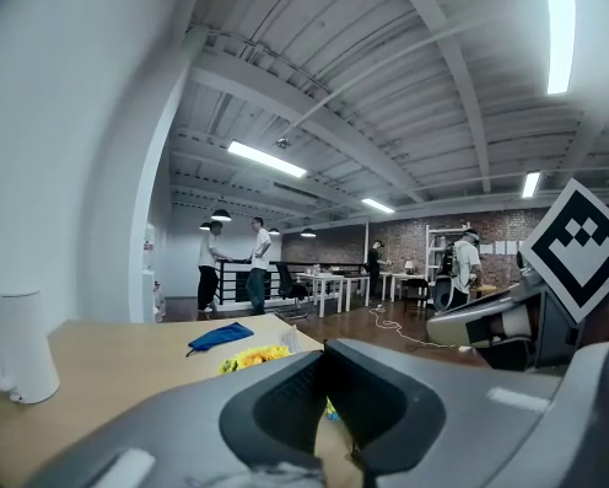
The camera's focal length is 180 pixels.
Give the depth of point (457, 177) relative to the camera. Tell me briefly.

In this image, the depth of point (457, 177) is roughly 3.12 meters.

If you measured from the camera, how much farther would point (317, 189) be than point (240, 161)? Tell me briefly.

How much farther point (317, 189) is than point (240, 161) from the camera: 1.08 meters.

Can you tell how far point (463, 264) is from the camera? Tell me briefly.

The estimated depth of point (463, 264) from the camera is 1.77 meters.

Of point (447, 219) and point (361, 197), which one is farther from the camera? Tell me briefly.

Of point (361, 197) and point (447, 219), the one farther from the camera is point (361, 197).

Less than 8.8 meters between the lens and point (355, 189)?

Yep.

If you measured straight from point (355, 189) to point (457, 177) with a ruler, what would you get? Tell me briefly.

The distance of point (355, 189) from point (457, 177) is about 2.49 meters.

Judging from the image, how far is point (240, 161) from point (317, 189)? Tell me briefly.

In the real scene, point (240, 161) and point (317, 189) are separated by 1.91 meters, point to point.

